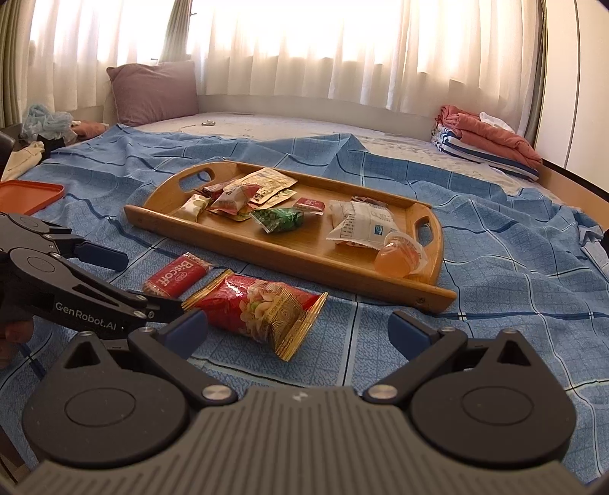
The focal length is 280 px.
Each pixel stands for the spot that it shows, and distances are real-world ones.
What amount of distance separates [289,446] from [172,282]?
0.215m

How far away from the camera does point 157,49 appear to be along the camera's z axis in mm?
1352

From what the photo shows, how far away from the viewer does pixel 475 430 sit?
0.038 m

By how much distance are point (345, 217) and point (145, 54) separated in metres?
1.799

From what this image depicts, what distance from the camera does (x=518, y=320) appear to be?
0.216m

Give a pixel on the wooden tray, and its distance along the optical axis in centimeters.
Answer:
(266, 248), 26.2 centimeters

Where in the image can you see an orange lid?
(27, 196)

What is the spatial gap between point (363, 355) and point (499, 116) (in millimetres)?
1831

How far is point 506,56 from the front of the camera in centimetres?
108.9

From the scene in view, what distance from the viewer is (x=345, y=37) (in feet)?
4.368

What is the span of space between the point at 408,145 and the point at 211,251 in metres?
1.184

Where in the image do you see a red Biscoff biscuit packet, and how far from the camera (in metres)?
(178, 275), 0.234 metres

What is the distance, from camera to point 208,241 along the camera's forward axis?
28.2cm

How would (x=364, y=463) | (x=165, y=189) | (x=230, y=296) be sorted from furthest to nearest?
1. (x=165, y=189)
2. (x=230, y=296)
3. (x=364, y=463)

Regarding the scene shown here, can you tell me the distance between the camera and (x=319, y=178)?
472mm

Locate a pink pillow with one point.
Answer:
[152, 91]

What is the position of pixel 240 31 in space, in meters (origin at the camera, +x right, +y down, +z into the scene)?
(-0.391, -1.361, 1.434)

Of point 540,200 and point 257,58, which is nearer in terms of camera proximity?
point 540,200

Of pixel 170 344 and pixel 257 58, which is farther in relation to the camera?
pixel 257 58

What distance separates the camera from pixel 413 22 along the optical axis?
1.165m

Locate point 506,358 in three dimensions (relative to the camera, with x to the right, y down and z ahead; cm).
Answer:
(6.6, 3.7, 6.8)

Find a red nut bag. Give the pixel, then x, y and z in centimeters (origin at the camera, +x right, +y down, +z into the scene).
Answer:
(255, 308), at (-2.9, 4.2, 17.8)
